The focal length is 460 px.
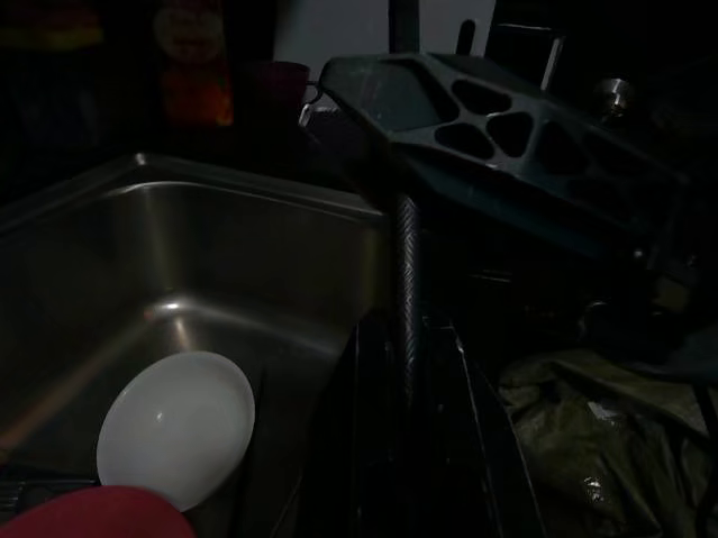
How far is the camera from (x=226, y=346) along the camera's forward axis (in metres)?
0.546

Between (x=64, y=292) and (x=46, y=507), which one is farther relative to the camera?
(x=64, y=292)

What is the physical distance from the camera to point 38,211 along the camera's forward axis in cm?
43.1

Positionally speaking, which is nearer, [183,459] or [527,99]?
[527,99]

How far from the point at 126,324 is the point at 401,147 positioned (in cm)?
53.9

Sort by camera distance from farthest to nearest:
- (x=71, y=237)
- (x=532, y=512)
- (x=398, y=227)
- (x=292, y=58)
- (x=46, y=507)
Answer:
(x=292, y=58)
(x=71, y=237)
(x=46, y=507)
(x=398, y=227)
(x=532, y=512)

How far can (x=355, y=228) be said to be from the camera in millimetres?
483

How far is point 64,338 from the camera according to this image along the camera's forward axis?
47.2 centimetres

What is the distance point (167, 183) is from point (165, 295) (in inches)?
5.45

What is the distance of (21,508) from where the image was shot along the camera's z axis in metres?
0.387

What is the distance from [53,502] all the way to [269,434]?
0.183 m

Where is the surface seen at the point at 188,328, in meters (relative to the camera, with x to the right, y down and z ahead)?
(-0.208, 0.072, 0.560)

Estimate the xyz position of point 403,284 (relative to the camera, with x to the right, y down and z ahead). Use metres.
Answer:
(0.008, 0.003, 0.087)

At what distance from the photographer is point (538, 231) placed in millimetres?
82

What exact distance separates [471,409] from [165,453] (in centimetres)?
41.7

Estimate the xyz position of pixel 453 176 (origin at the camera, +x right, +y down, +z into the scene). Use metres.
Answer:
(0.016, -0.016, 0.081)

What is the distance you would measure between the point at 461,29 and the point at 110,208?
492 mm

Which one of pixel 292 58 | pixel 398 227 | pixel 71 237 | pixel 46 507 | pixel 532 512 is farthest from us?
pixel 292 58

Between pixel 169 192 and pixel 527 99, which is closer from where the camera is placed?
pixel 527 99

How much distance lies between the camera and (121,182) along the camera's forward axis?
1.662ft

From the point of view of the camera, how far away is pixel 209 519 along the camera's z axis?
0.396 metres

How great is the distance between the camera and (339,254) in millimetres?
503

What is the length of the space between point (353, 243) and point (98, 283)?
277 millimetres
